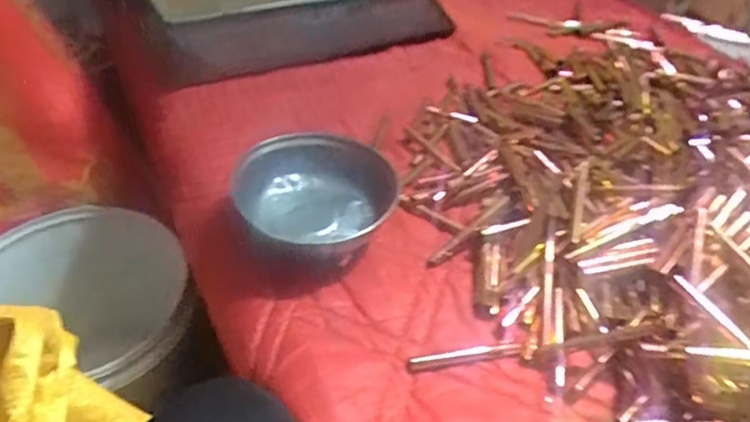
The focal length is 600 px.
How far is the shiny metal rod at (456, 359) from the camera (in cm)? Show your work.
Endpoints: (406, 366), (521, 347)
Physical size ≈ 9.0 cm
Size in pixels = √((521 - 406)² + (366 - 347)²) = 117 px
Depth = focal length · physical size / size in pixels = 600 · 9.0 / 117 = 46.2 cm
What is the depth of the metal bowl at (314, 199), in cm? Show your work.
Endpoints: (229, 192), (399, 192)
Physical size ≈ 15.2 cm
Size in pixels = 399 - 229 = 170 px
Depth = focal length · physical size / size in pixels = 600 · 15.2 / 170 = 53.6 cm
